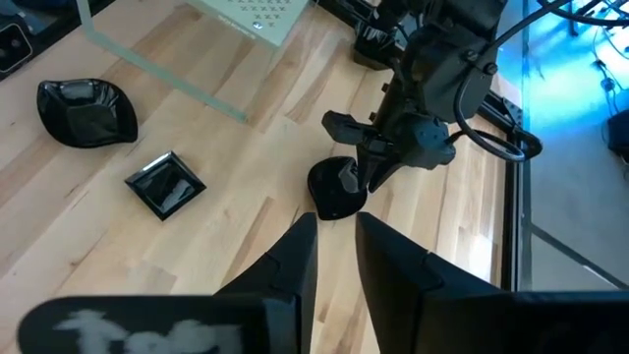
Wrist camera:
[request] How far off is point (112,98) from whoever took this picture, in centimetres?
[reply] About 36.2 centimetres.
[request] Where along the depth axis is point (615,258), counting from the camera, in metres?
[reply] About 2.184 metres.
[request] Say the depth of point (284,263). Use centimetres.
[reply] About 6.9 centimetres.
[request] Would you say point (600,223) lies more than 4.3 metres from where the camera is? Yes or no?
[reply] No.
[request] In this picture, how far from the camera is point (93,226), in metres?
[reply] About 0.328 metres.
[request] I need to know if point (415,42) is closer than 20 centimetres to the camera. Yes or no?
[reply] No.
